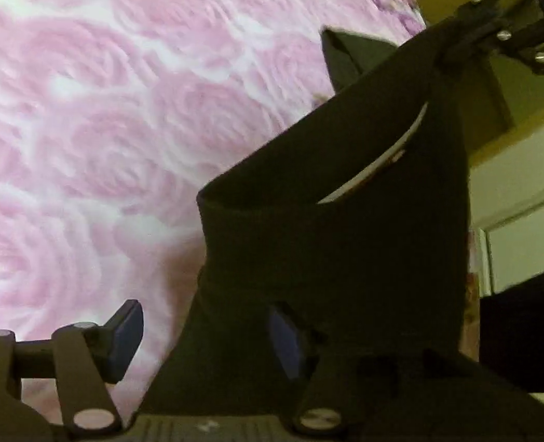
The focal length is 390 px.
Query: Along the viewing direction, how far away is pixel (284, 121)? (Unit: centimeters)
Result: 33.0 cm
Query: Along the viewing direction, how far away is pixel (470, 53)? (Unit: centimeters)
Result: 23.3 cm
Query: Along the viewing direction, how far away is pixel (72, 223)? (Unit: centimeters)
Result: 20.4 cm
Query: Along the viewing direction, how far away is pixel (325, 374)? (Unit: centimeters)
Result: 7.6 cm
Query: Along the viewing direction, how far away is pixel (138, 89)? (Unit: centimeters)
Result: 25.6 cm
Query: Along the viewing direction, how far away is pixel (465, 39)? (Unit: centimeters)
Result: 22.7 cm
